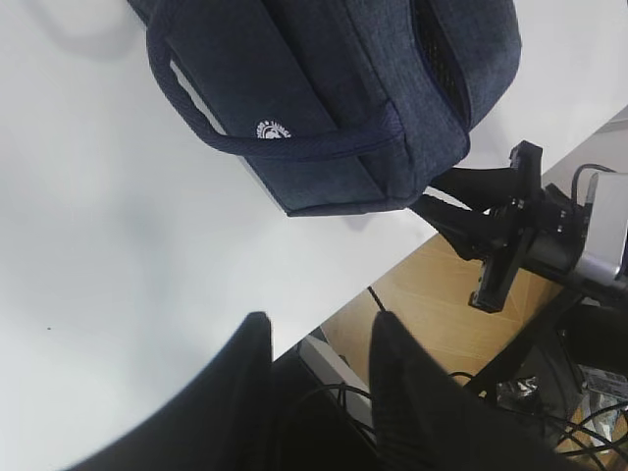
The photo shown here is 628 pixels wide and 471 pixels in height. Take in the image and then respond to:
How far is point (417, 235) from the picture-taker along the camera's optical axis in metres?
0.484

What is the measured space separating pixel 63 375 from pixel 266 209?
0.187 metres

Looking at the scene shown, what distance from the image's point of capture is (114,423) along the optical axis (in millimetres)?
346

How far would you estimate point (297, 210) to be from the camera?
15.17 inches

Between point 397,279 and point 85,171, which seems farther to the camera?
point 397,279

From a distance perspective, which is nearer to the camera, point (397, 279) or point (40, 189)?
point (40, 189)

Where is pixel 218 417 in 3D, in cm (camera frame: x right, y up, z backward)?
(-1.5, -3.0, -7.4)

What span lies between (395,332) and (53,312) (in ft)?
0.971

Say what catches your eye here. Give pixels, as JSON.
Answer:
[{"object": "small white emblem", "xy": [275, 130]}]

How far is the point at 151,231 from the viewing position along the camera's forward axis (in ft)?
1.171

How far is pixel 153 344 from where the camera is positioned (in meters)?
0.358

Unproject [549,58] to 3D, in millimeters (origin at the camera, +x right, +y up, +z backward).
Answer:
(283, 194, -585)

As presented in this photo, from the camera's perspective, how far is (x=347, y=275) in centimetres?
44.3

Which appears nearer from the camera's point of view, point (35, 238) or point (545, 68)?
point (35, 238)

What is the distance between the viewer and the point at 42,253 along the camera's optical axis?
0.323 m

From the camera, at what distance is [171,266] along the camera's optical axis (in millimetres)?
364

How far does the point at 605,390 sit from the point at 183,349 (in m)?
0.491

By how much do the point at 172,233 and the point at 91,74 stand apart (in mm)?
123
